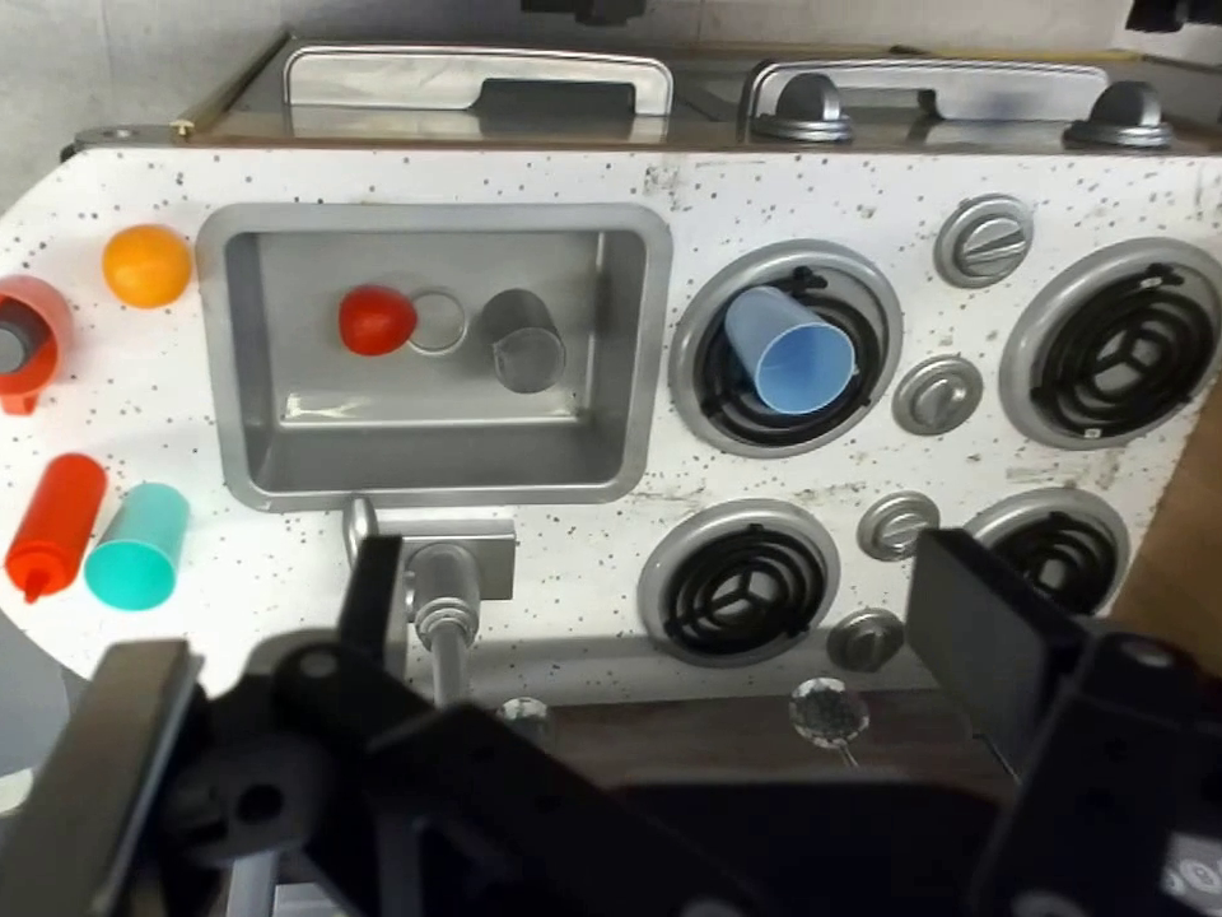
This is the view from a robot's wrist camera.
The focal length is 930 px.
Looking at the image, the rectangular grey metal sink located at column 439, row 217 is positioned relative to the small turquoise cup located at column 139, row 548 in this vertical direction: up.
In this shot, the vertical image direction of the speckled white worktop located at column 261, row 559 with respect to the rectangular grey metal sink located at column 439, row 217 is down.
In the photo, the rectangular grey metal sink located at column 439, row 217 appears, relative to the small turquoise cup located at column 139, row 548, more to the right.
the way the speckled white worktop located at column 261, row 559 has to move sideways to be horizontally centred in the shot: right.
